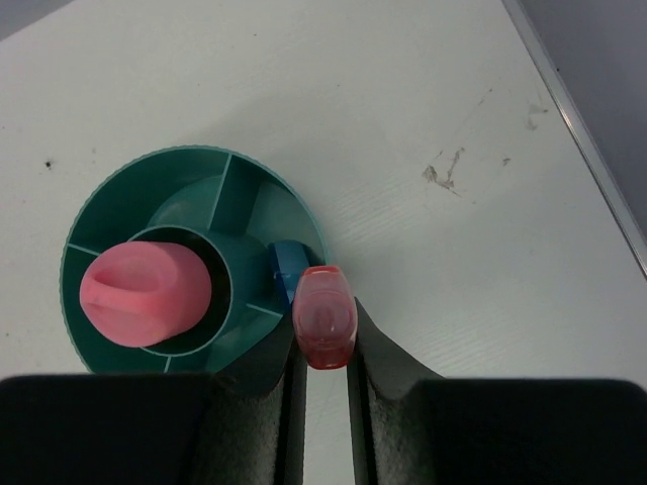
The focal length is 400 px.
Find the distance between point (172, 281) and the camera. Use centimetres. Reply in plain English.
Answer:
Looks like 15.1 cm.
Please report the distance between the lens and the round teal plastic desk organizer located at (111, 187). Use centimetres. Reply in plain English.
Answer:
I'd say 22.0 cm.
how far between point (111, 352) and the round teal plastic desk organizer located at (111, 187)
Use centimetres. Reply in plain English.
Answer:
Looks like 9.5 cm.
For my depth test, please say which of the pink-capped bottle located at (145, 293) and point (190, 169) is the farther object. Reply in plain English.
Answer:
Point (190, 169), by depth.
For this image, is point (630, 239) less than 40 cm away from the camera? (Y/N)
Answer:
Y
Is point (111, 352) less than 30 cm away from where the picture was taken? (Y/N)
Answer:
Y
